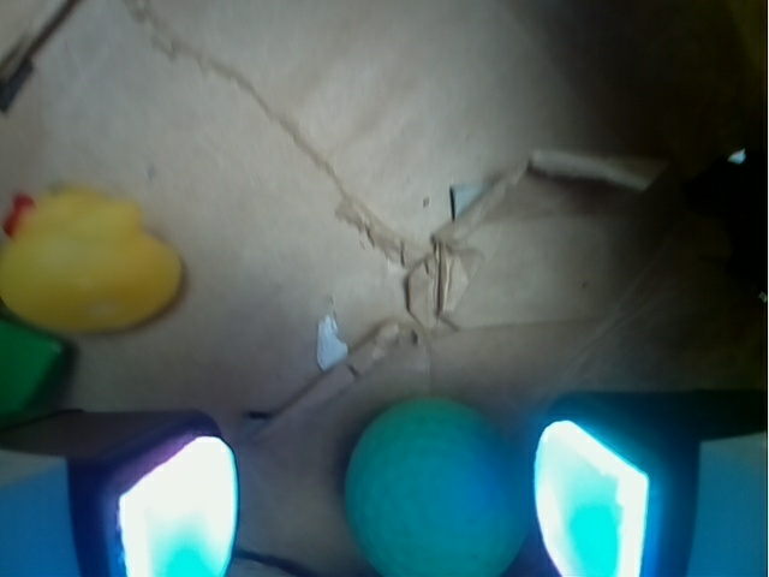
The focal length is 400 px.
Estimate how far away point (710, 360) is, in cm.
9.5
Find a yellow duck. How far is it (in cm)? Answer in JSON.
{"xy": [81, 267], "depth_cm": 7.2}
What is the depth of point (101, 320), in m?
0.079
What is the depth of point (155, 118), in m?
0.089
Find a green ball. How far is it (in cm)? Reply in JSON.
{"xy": [436, 489], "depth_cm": 7.4}
